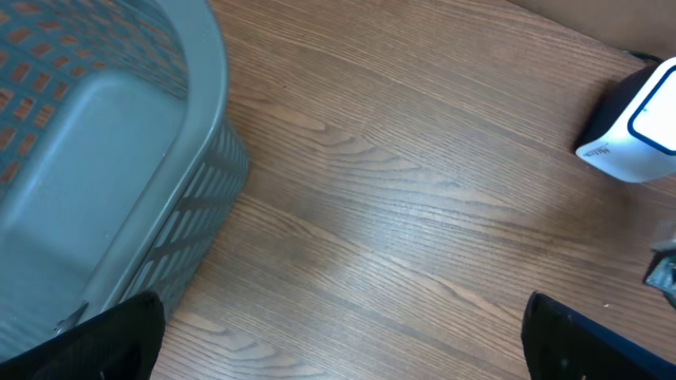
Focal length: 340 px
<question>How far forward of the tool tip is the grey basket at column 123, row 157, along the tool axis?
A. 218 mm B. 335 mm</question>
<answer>B</answer>
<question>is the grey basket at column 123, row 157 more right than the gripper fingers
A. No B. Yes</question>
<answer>A</answer>
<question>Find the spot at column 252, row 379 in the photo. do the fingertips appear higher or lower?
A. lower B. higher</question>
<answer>B</answer>
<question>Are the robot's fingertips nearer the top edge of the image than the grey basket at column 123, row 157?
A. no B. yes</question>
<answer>A</answer>
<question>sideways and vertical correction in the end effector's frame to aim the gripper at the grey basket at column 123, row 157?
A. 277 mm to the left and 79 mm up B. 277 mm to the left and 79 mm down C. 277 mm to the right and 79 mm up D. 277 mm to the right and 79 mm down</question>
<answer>B</answer>
